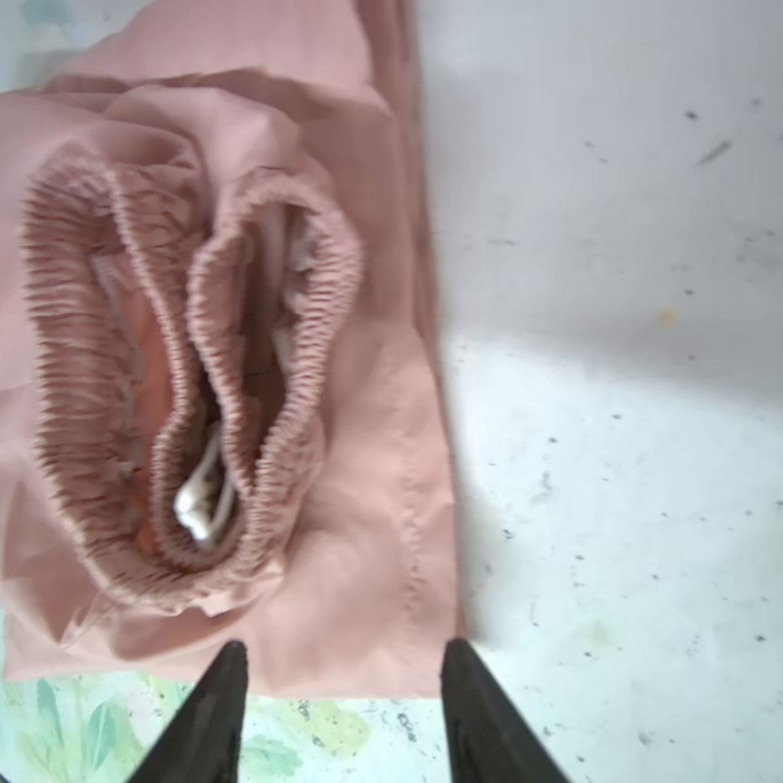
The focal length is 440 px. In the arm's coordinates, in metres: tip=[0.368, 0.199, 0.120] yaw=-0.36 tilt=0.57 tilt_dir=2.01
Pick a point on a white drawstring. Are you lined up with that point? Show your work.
White drawstring: at (198, 507)
Going straight down, the gripper lands at: (437, 527)
Offset right in the image ≈ -0.068 m
Offset up in the image ≈ 0.016 m
Image right, in the arm's axes = (cos(yaw), sin(yaw)) = (cos(-0.36), sin(-0.36)) = (0.936, -0.352)
Image up, in the arm's axes = (-sin(yaw), cos(yaw)) = (0.352, 0.936)
Move = offset right × image right + offset up × image up = -0.068 × (0.936, -0.352) + 0.016 × (0.352, 0.936) = (-0.058, 0.039) m
Goal = tip + move = (0.368, 0.199) + (-0.058, 0.039) = (0.310, 0.238) m
Length of the move = √((-0.058)² + 0.039²) = 0.070 m
Lined up (within 0.02 m)? 0.070 ≥ 0.02, so no
